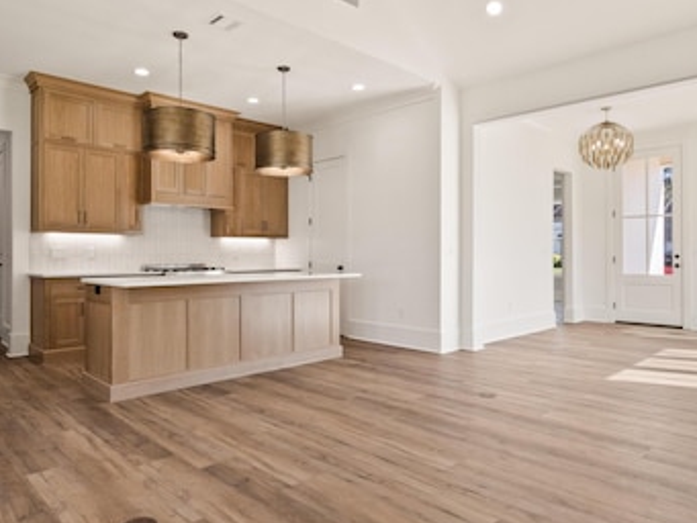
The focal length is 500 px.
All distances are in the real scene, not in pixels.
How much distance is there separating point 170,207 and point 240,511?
17.5 feet

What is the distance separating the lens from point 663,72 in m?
4.64

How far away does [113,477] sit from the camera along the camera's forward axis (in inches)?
98.5

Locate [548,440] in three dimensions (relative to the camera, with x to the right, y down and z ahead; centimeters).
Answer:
(120, 109, 314)

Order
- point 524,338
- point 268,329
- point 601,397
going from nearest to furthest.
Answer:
point 601,397 < point 268,329 < point 524,338

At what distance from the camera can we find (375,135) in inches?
263

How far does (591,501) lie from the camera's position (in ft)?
7.73

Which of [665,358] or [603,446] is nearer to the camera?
[603,446]

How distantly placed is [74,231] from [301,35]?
3.46 m

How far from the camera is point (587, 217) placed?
8.79 m

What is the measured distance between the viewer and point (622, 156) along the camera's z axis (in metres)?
6.47

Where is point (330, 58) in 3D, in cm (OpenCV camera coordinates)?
(-20, -201, 501)

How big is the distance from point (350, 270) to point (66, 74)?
412 centimetres

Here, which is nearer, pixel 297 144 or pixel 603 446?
pixel 603 446

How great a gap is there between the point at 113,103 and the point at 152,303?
124 inches

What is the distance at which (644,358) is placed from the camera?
5.63 m

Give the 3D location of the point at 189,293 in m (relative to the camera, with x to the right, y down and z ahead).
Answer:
(-1.39, 0.28, 4.27)

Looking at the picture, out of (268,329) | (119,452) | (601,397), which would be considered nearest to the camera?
(119,452)

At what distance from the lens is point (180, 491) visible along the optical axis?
7.74ft

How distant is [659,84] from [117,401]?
532 centimetres

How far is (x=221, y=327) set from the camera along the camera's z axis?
177 inches

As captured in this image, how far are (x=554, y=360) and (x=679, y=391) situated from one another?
1339 millimetres

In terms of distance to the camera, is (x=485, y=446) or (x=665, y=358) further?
(x=665, y=358)
